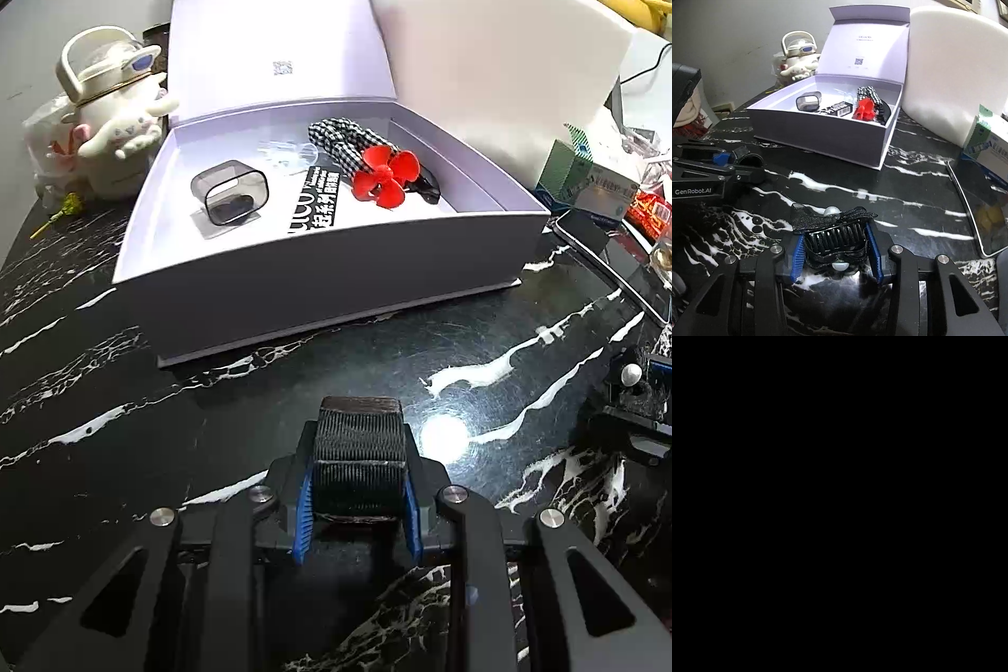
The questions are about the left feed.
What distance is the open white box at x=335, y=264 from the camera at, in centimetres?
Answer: That's 13.7 cm.
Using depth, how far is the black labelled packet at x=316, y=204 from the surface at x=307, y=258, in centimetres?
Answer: Estimated: 8.5 cm.
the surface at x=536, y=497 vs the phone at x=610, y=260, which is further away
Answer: The phone at x=610, y=260, I'd say.
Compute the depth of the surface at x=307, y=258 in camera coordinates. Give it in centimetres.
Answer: 13.0 cm.
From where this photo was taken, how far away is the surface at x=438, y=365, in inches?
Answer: Roughly 6.1 in from the viewpoint.
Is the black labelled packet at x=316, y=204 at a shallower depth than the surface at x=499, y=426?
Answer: No
